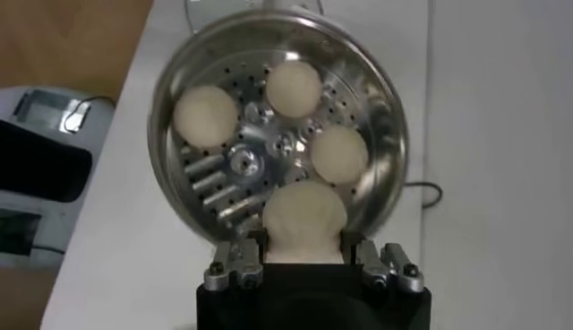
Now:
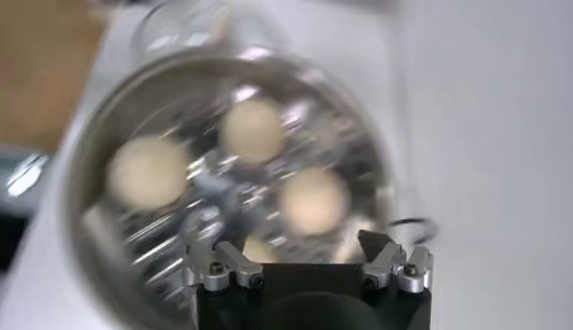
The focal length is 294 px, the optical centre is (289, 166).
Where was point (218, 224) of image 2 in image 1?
[258, 166]
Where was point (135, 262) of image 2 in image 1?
[193, 188]
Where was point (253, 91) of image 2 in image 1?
[297, 52]
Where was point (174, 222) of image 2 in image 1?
[221, 161]
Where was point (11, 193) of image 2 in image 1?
[65, 127]
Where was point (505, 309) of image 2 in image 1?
[497, 273]
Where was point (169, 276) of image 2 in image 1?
[218, 201]
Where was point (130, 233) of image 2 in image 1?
[188, 164]
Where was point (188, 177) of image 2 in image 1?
[236, 123]
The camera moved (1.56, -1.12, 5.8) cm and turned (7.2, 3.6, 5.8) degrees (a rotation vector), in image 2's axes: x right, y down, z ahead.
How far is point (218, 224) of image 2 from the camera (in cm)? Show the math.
Same point in image 1: (258, 166)
Lens distortion: small
With the camera's turn undone = (258, 166) rotated by (-7.2, -3.6, -5.8) degrees = (241, 207)
Shift in x = 241 − 218 = 23 px
Pixels from centre = 241 − 289 = -48 px
Depth = (focal length × move right − pixels from centre × move ahead) / shift = (294 × 1.56 − (-48) × 5.8) / 23 = (458.64 − (-278.4)) / 23 = 737.04 / 23 = 32.0 cm
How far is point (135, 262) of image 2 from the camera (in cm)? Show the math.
Same point in image 1: (193, 188)
Lens distortion: small
With the camera's turn undone = (193, 188) rotated by (-7.2, -3.6, -5.8) degrees = (175, 238)
Shift in x = 175 − 135 = 40 px
Pixels from centre = 175 − 289 = -114 px
Depth = (focal length × move right − pixels from centre × move ahead) / shift = (294 × 1.56 − (-114) × 5.8) / 40 = (458.64 − (-661.2)) / 40 = 1119.84 / 40 = 28.0 cm
